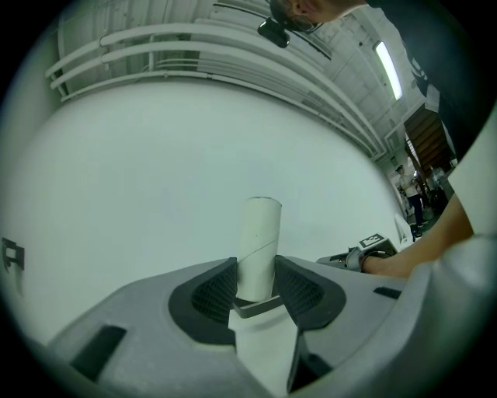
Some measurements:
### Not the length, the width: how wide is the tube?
3.9 centimetres

